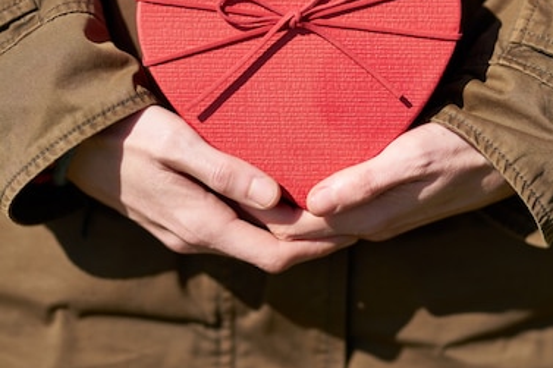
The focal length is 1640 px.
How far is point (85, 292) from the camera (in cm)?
91.3
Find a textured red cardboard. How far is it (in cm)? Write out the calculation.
Pixel: (301, 43)
Edges: (143, 52), (456, 37)
Size in pixels = sqrt((456 - 143)^2 + (52 - 37)^2) = 313 px
Real size ≈ 16.5 cm
Distance from the camera = focal length * real size / size in pixels = 1640 * 16.5 / 313 = 86.5 cm
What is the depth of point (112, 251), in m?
0.912
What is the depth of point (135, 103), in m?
0.838
